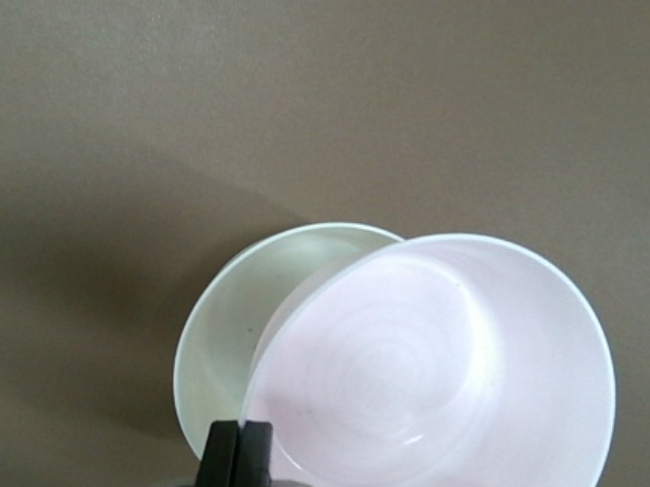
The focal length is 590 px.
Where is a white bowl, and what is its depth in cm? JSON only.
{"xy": [242, 335], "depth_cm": 24.8}
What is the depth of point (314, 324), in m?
0.193
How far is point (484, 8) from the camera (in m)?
0.261
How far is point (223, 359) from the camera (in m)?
0.246
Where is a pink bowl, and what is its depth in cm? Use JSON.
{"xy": [435, 388], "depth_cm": 20.4}
